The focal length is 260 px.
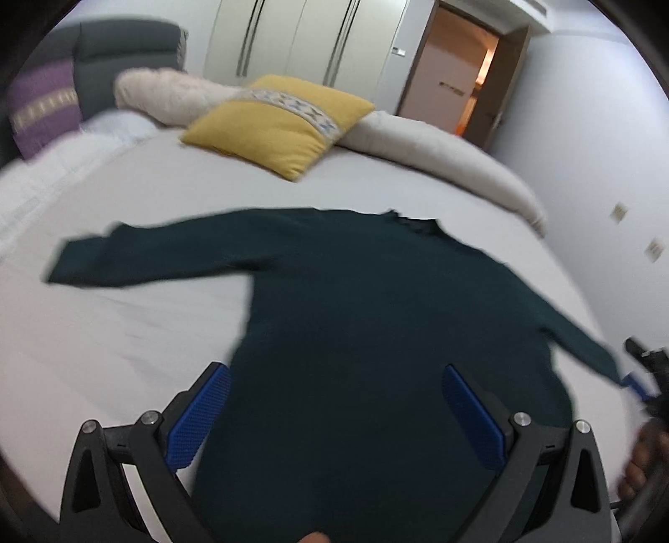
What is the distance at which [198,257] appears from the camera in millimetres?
288

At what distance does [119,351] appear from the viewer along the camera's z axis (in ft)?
0.590

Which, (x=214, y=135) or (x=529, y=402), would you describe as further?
(x=214, y=135)

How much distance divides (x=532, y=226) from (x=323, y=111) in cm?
90.7

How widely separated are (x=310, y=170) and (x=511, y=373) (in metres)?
0.574

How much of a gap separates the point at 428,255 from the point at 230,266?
30.4cm

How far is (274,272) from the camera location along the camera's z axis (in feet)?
0.991

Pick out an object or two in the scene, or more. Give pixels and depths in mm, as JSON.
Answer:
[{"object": "dark green sweater", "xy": [368, 301], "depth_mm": 304}, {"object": "yellow cushion", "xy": [276, 121], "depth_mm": 508}, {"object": "white bed", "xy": [126, 334], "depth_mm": 193}]

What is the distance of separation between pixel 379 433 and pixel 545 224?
115.6 cm

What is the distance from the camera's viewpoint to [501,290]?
0.385m

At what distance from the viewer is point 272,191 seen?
17.60 inches

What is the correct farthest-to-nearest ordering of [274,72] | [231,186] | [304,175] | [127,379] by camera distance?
[274,72], [304,175], [231,186], [127,379]

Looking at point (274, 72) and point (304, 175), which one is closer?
point (304, 175)

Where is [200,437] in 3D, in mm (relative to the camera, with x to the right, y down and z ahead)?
(-51, 57, 77)

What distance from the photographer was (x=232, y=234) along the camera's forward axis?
331mm

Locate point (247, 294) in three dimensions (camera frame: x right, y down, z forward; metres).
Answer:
(-0.095, 0.005, 0.272)

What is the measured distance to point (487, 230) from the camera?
0.567 metres

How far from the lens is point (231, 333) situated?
23.4 cm
